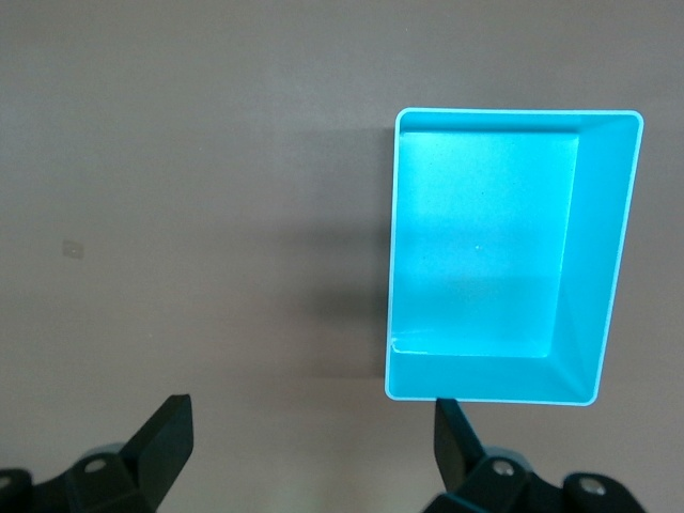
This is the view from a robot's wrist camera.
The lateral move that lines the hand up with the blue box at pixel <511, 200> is 22.3 centimeters to the right.
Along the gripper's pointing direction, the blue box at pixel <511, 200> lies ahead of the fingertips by 36.3 centimeters.
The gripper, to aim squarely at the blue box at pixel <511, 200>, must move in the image up.
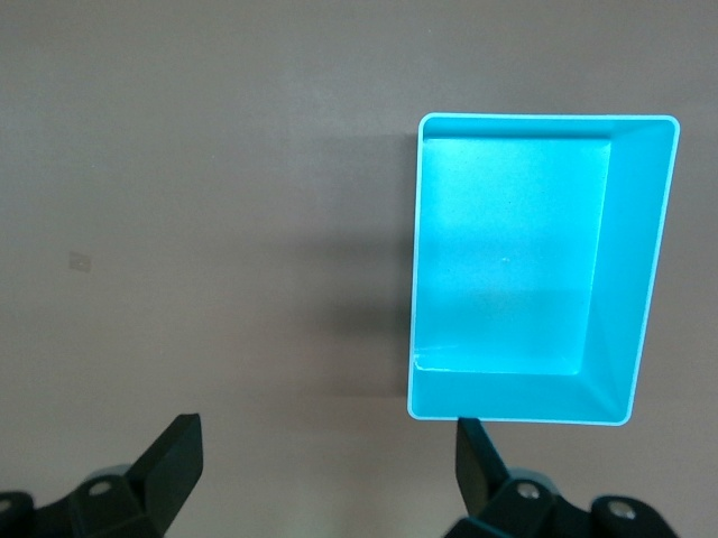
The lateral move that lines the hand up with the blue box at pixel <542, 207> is 22.9 centimeters to the right.
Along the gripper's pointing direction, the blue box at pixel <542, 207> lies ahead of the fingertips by 36.2 centimeters.
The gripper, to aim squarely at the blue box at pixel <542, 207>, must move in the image up.
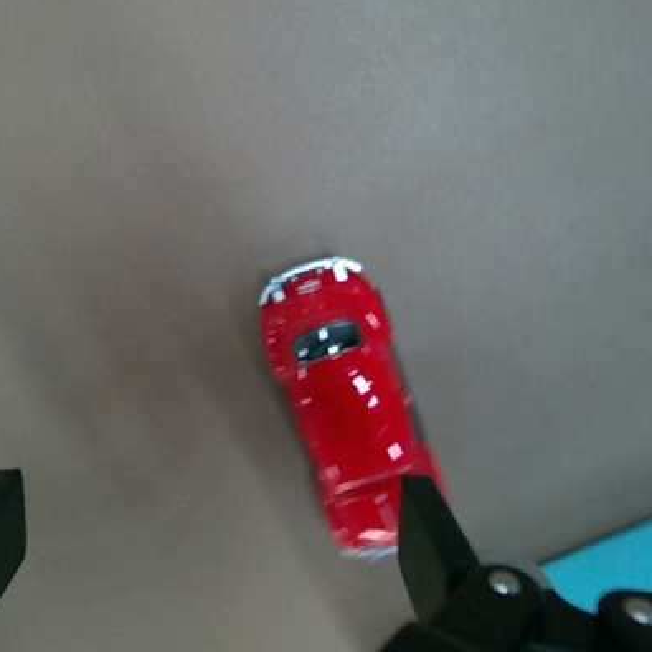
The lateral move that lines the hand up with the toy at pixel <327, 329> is 3.5 centimeters to the right.
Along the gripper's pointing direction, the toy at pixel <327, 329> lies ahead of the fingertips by 5.9 centimeters.
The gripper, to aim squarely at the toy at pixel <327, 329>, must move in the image up.
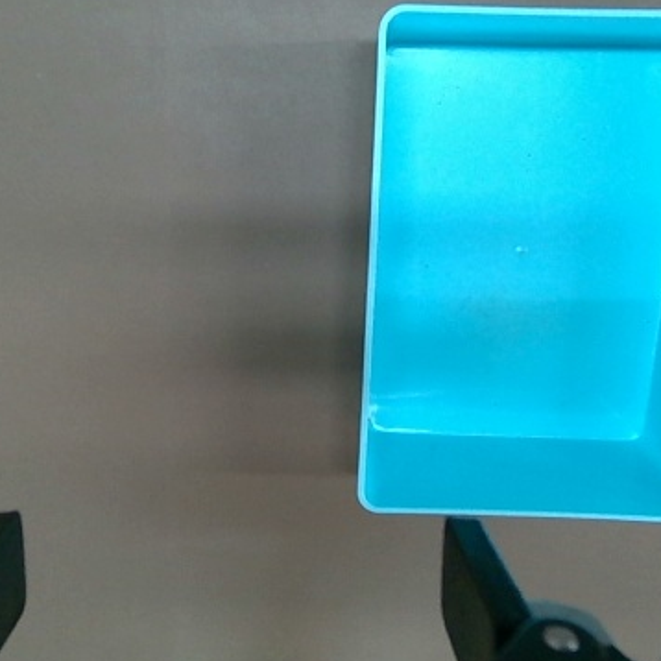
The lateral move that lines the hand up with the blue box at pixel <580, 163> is 22.5 centimeters to the right.
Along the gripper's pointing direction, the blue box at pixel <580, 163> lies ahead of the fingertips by 36.0 centimeters.
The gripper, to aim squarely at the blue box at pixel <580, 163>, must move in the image up.
